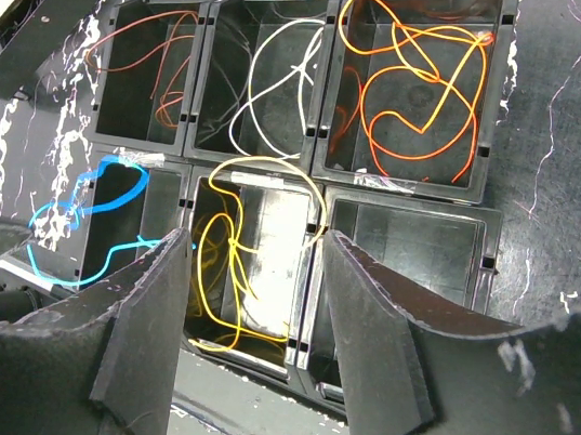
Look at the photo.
Relative to my fingers, the black tray @ column 482, row 4 is on my right.
The black tray @ column 482, row 4 has a depth from the camera of 32.6 centimetres.
